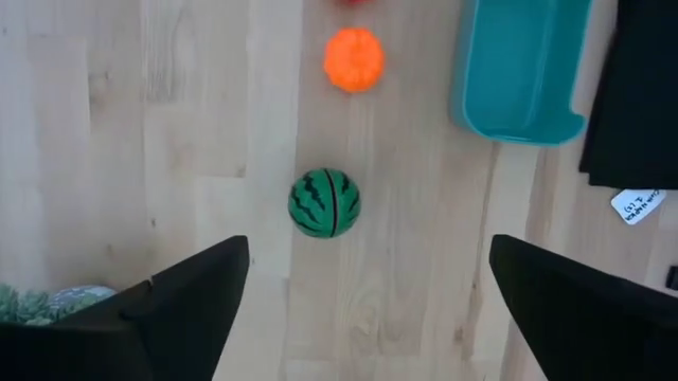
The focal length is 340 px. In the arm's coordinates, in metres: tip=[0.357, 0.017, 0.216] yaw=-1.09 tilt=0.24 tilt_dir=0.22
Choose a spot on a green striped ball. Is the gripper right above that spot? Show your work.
Green striped ball: pixel (325, 201)
Where the gripper would land: (342, 192)
Error right in the picture ≈ -0.014 m
Error up in the picture ≈ -0.006 m
Picture right, in the arm's axes = (cos(yaw), sin(yaw)) = (cos(-1.09), sin(-1.09)) = (0.462, -0.887)
Picture up, in the arm's axes = (-sin(yaw), cos(yaw)) = (0.887, 0.462)
Move = error right × picture right + error up × picture up = -0.014 × (0.462, -0.887) + (-0.006) × (0.887, 0.462) = (-0.012, 0.010) m
New position = tip + move = (0.357, 0.017) + (-0.012, 0.010) = (0.345, 0.027) m
Distance to move = √((-0.012)² + 0.010²) = 0.016 m
Lined up (within 0.02 m)? 0.016 < 0.02, so yes
